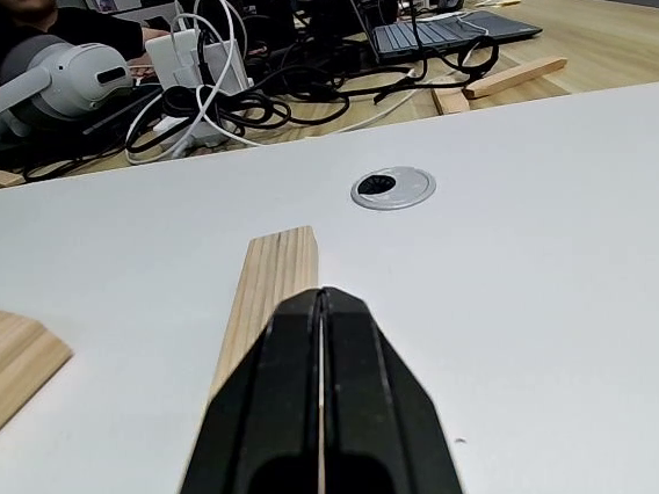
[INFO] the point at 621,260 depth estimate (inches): 6.4
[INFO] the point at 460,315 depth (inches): 6.0
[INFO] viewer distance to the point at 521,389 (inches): 4.8
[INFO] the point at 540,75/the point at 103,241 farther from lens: point at 540,75
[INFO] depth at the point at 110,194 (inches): 13.3
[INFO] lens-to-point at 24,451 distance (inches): 5.2
